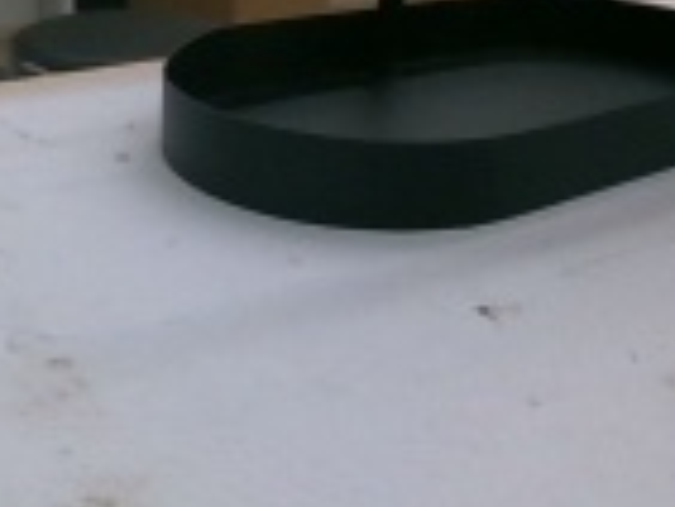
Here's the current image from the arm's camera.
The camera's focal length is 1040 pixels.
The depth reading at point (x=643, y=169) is 16 inches.
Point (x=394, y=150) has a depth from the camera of 13 inches.
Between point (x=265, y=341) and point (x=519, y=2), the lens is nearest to point (x=265, y=341).
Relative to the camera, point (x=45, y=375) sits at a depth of 10 inches.
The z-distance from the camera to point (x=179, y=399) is 10 inches.
